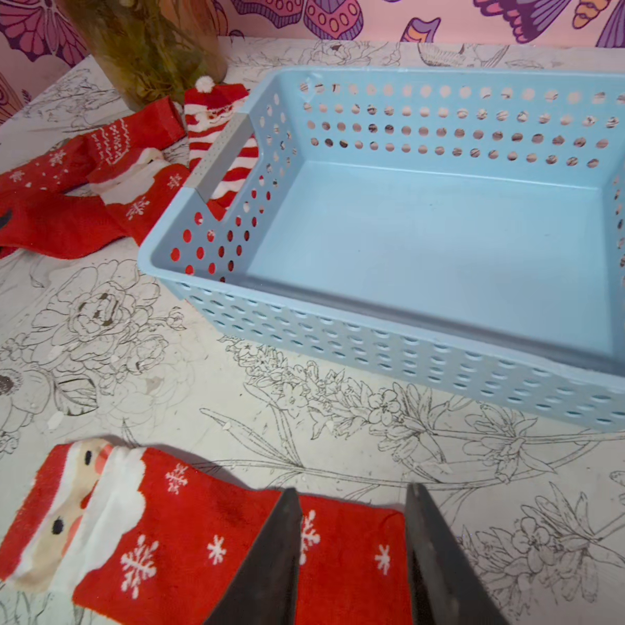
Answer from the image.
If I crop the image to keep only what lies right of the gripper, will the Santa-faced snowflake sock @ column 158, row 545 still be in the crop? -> No
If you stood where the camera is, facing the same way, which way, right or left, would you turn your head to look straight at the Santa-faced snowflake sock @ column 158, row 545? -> Left
